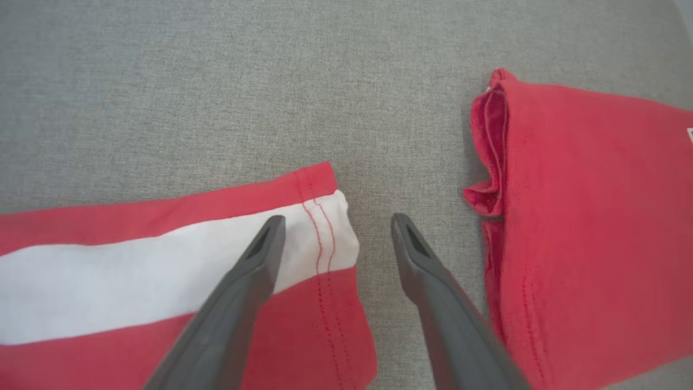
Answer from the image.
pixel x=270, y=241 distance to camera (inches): 3.6
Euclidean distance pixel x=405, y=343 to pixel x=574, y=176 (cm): 12.3
